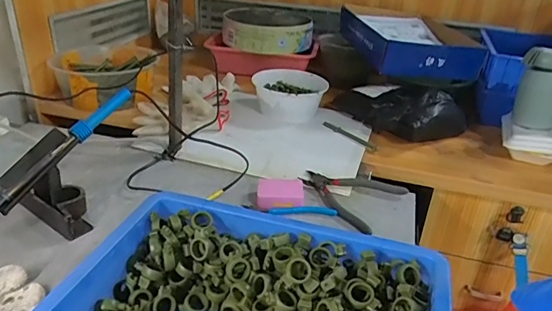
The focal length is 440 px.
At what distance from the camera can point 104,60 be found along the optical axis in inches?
43.51

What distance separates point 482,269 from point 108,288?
73.3 cm

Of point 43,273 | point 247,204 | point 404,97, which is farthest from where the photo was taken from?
point 404,97

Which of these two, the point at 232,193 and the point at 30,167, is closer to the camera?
the point at 30,167

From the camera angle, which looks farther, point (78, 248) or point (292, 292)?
point (78, 248)

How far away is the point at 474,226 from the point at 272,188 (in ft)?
1.40

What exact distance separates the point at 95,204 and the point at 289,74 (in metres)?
0.58

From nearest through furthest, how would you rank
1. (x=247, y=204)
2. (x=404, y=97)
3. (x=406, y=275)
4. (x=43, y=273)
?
1. (x=406, y=275)
2. (x=43, y=273)
3. (x=247, y=204)
4. (x=404, y=97)

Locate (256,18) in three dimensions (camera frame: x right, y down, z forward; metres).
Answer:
(-0.064, -0.449, 1.431)

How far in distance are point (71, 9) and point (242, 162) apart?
655 millimetres

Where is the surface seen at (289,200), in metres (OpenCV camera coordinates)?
(0.022, 0.072, 0.696)

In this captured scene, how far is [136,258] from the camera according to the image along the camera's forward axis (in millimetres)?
525

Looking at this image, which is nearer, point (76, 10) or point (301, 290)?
point (301, 290)

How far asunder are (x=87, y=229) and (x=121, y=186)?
5.13 inches

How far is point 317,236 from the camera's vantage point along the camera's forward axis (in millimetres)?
530

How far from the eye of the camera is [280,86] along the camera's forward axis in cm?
109.8

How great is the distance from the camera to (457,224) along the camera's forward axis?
2.835 feet

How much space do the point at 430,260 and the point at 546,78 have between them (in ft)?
1.81

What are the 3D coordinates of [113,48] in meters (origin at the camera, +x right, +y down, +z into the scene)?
(-0.436, -0.288, 1.172)

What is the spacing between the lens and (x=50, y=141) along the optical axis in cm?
63.2

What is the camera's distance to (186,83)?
3.702 ft

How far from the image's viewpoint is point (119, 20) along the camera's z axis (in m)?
1.32

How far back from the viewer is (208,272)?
1.649ft
